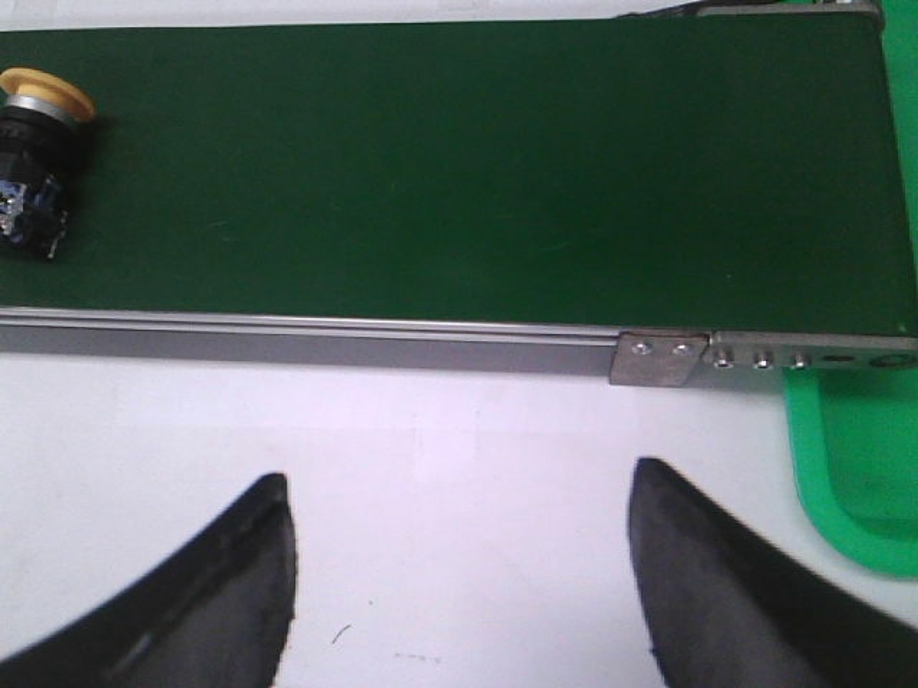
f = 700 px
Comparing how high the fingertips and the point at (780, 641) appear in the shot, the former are higher.
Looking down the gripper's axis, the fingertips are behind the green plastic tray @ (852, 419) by 0.192 m.
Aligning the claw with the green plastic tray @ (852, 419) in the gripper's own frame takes 0.176 m to the right and 0.082 m down.
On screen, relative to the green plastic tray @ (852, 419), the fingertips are lower.
